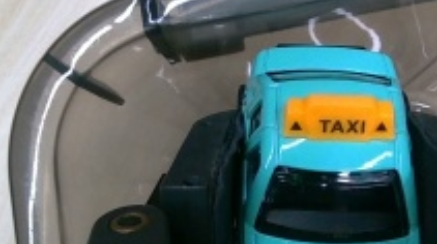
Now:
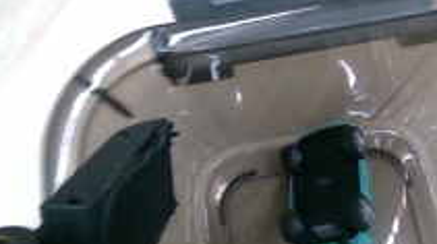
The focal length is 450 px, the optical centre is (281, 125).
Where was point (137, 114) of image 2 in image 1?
[128, 100]
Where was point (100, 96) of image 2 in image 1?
[78, 81]
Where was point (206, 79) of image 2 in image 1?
[212, 54]
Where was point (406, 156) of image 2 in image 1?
hidden
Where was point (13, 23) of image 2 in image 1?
out of view
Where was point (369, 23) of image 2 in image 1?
out of view
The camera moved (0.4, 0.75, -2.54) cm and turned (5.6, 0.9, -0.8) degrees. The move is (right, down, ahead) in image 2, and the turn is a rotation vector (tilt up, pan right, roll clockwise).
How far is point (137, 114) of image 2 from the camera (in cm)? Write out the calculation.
In image 1: (128, 100)
Lens distortion: small
With the camera's turn undone = (128, 100) rotated by (-5.6, -0.9, 0.8) degrees = (120, 142)
Parallax in y = 142 − 114 = 28 px
Pixels from centre = 142 − 125 = 17 px
Depth = (focal length × move down − pixels from centre × move ahead) ÷ parallax = (450 × 0.75 − 17 × (-2.54)) ÷ 28 = (337.5 − (-43.18)) ÷ 28 = 380.68 ÷ 28 = 13.6 cm
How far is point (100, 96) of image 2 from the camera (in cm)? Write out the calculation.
In image 1: (78, 81)
Lens distortion: small
With the camera's turn undone = (78, 81) rotated by (-5.6, -0.9, 0.8) degrees = (71, 122)
Parallax in x = 71 − 100 = -29 px
Pixels from centre = 71 − 281 = -210 px
Depth = (focal length × move right − pixels from centre × move ahead) ÷ parallax = (450 × 0.4 − (-210) × (-2.54)) ÷ (-29) = (180 − 533.4) ÷ (-29) = -353.4 ÷ (-29) = 12.2 cm
